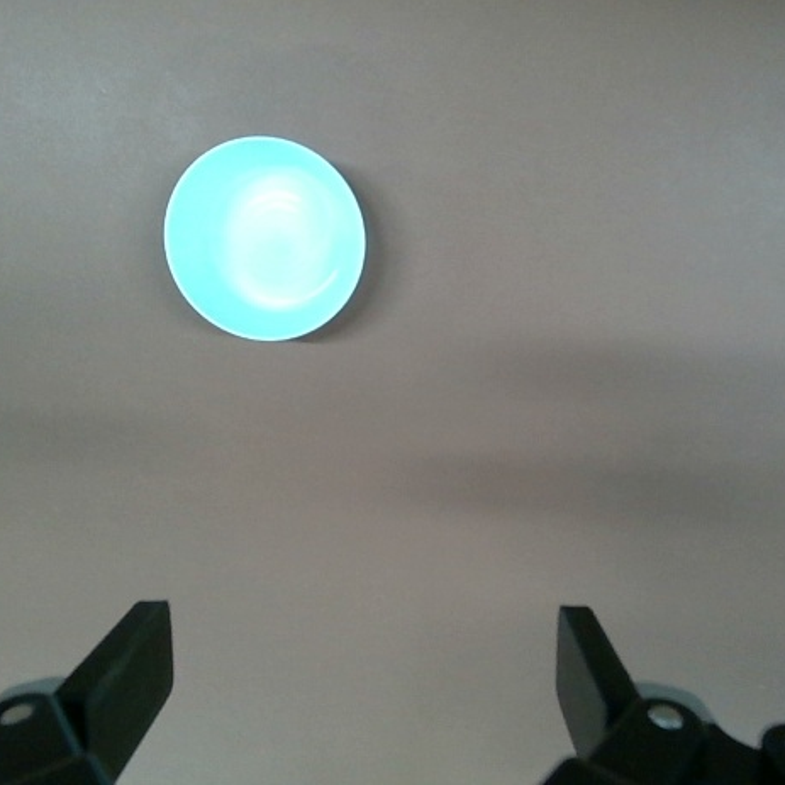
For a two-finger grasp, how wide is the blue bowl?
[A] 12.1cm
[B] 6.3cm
[A]
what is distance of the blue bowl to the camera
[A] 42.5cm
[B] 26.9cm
[A]
